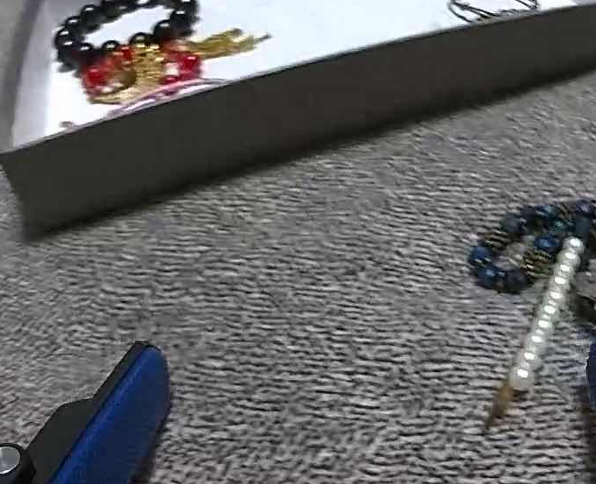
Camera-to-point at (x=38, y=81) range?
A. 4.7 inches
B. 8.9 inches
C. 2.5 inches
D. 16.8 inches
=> B
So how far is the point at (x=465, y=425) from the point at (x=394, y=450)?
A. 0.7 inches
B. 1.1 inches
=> A
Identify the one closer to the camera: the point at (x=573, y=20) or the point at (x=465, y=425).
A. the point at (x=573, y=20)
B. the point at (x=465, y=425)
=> B
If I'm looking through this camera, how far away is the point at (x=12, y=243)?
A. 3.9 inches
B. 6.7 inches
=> B
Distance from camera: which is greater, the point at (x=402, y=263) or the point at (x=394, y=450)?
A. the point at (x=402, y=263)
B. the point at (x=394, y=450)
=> A
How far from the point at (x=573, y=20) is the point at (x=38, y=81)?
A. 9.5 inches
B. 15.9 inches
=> A
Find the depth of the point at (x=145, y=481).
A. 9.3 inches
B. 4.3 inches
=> B
